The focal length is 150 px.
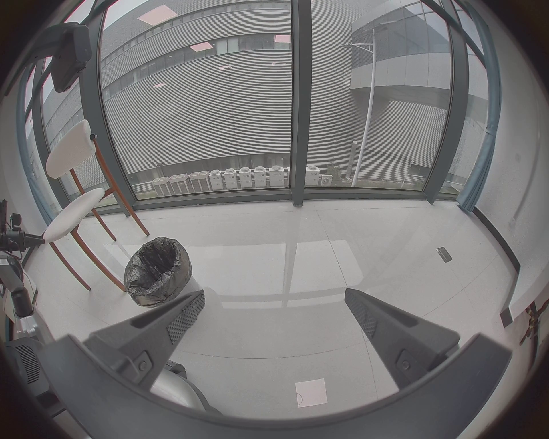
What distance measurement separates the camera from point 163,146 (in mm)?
798

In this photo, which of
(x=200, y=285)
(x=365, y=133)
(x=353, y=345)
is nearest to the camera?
(x=353, y=345)

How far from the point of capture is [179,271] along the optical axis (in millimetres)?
389

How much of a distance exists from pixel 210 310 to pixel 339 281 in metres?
0.55

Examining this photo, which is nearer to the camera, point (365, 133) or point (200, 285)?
point (200, 285)

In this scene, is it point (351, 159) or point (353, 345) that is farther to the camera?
point (351, 159)

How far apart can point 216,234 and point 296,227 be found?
0.46m

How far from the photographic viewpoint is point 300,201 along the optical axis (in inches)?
37.86

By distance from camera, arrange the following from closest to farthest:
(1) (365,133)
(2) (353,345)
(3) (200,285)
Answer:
(2) (353,345) → (3) (200,285) → (1) (365,133)

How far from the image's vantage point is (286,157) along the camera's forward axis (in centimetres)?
91.6

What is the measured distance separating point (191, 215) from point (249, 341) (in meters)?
0.83

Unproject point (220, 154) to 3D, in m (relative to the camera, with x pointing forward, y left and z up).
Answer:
(0.878, 0.343, 0.423)

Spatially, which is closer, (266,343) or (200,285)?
(266,343)

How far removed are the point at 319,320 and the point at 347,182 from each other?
3.150ft

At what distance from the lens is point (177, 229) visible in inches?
33.02

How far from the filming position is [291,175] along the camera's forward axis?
0.93 meters

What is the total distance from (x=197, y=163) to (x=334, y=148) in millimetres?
924

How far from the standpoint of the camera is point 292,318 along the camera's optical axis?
47.9 centimetres

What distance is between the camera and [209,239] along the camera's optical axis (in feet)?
2.56

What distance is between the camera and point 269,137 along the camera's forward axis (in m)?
0.83

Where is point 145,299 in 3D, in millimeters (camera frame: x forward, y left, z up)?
(325, 388, -239)

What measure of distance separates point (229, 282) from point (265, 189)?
0.68 m

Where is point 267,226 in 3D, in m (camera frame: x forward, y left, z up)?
(0.855, 0.037, -0.036)
